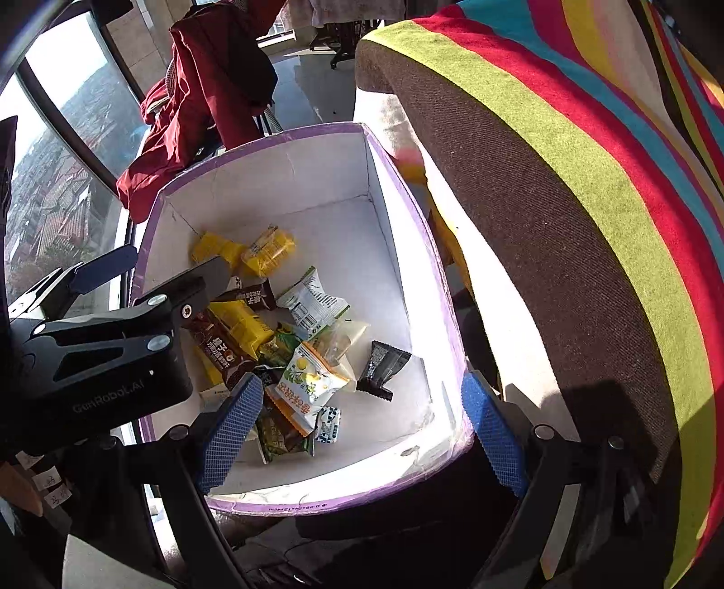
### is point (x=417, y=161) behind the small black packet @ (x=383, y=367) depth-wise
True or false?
False

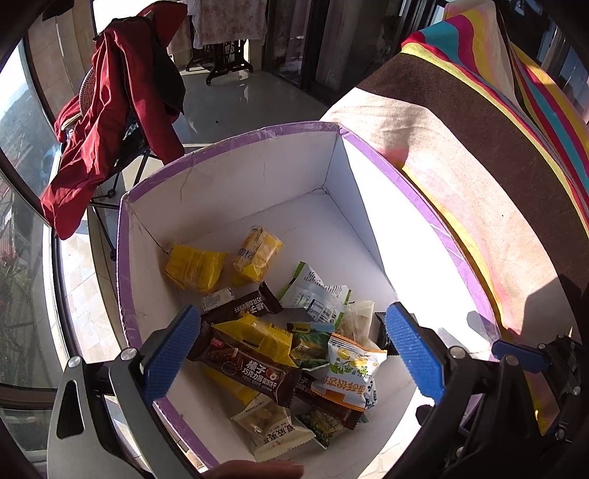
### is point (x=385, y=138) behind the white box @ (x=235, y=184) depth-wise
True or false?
False

